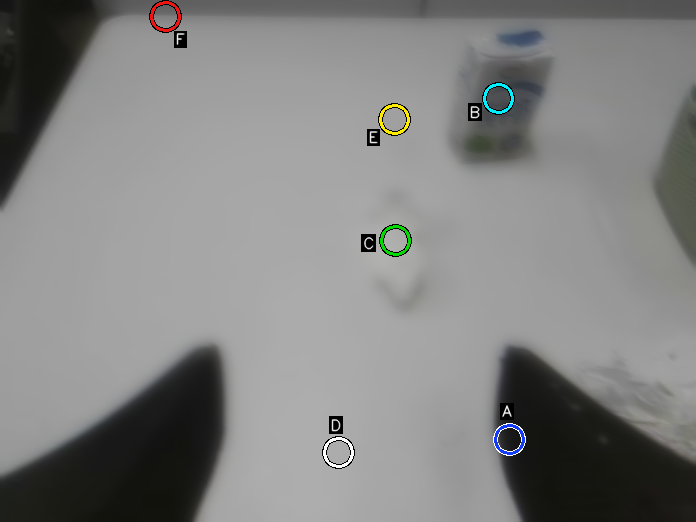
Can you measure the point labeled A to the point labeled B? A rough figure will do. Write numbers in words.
three hundred eighty-four millimetres

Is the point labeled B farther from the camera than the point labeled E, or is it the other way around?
the point labeled E

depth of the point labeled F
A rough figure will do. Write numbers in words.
six hundred sixty millimetres

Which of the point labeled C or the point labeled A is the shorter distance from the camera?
the point labeled A

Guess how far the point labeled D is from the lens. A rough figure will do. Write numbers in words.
three hundred twenty-eight millimetres

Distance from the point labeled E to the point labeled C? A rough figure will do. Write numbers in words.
one hundred seventy-four millimetres

